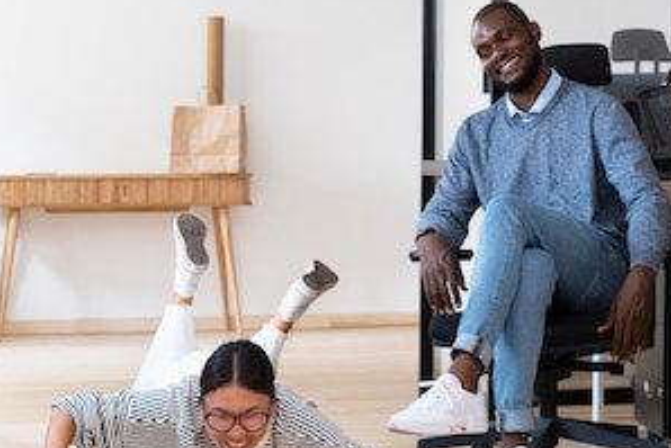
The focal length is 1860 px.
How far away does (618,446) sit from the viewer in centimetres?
447

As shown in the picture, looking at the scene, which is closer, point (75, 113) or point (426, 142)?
point (426, 142)

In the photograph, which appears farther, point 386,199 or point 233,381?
point 386,199

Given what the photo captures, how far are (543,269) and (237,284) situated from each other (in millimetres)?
4218

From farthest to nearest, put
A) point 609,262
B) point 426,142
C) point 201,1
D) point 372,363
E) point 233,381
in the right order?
point 201,1 > point 372,363 > point 426,142 > point 609,262 > point 233,381

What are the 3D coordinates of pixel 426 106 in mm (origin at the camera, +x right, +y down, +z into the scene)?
(284, -365, 5794)

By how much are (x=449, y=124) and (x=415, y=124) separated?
2.99 metres

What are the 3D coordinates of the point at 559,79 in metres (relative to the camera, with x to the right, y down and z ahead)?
(0.55, -0.35, 4.57)

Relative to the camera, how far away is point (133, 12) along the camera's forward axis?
27.1 ft

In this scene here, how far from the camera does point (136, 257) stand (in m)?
8.32

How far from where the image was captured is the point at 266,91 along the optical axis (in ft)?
27.6

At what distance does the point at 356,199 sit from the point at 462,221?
3.90 metres

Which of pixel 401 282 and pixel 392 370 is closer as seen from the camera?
pixel 392 370

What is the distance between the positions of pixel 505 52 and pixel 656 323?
2.77ft

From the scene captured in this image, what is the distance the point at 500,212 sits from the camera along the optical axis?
13.7 ft

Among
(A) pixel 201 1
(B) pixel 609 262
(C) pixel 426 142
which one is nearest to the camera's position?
(B) pixel 609 262

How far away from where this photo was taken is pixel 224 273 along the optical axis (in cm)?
823

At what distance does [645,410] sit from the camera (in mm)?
4869

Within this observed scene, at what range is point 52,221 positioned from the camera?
8.24 metres

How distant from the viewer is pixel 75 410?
3.76 metres

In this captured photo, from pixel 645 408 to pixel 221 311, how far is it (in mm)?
3716

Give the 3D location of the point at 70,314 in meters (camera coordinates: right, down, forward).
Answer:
(-1.18, 0.40, 8.27)

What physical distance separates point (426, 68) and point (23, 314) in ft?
10.1
